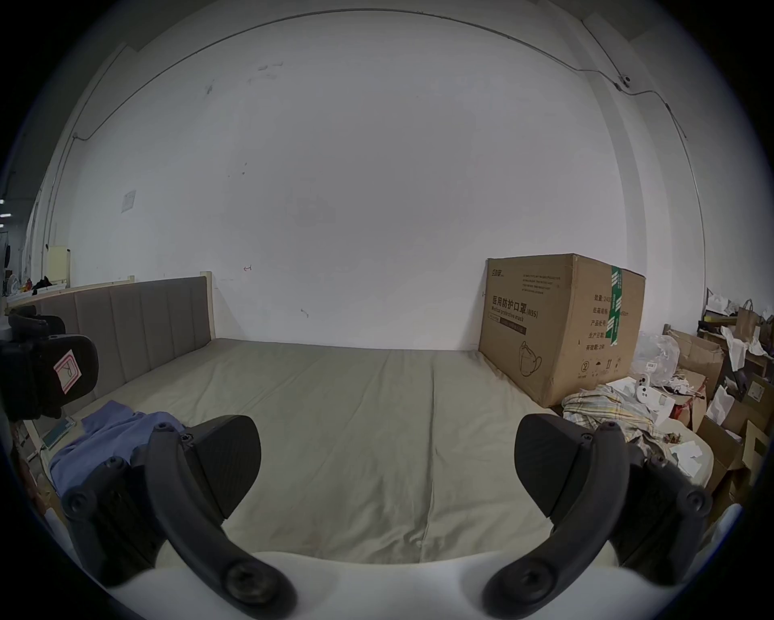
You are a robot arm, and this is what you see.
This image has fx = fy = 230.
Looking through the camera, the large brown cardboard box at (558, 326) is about 583 millimetres away.
